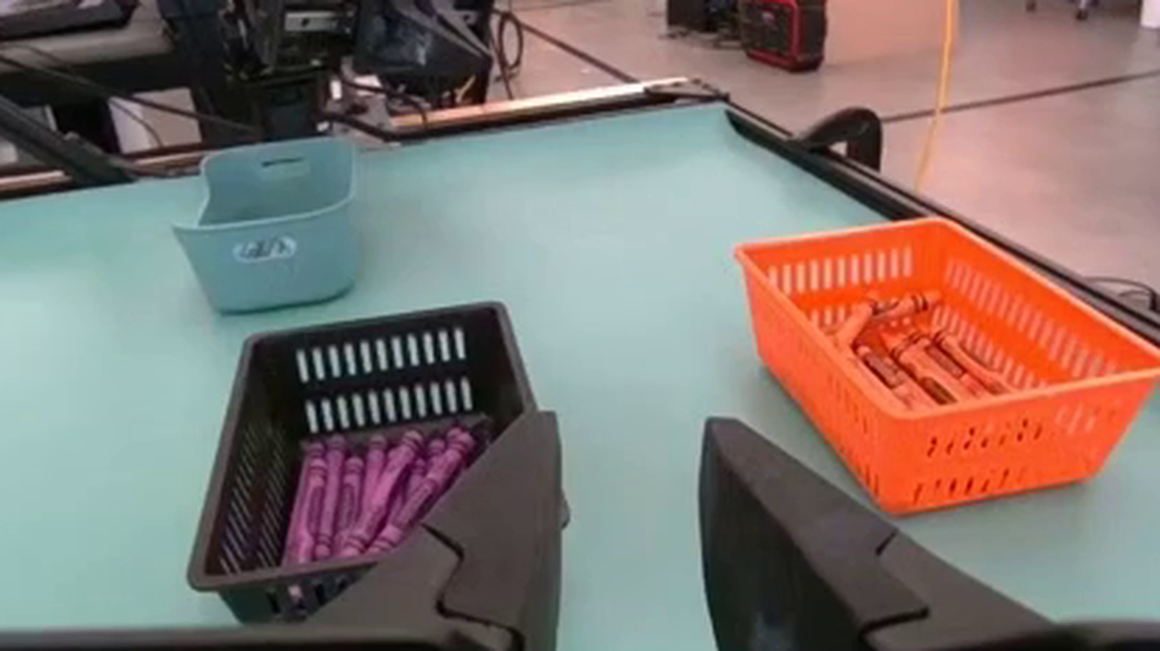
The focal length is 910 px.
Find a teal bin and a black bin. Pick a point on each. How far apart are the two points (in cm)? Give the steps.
Teal bin: pixel (269, 244), depth ≈ 51.7 cm
Black bin: pixel (387, 372), depth ≈ 40.2 cm
Difference in the image plane ≈ 10.8 cm
Depth difference = 51.7 - 40.2 = 11.5 cm
Distance = sqrt(difference in the image plane^2 + depth difference^2) = sqrt(10.8^2 + 11.5^2) = 15.8 cm
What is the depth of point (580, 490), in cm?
37.7
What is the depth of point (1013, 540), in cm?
33.2
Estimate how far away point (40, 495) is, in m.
0.392
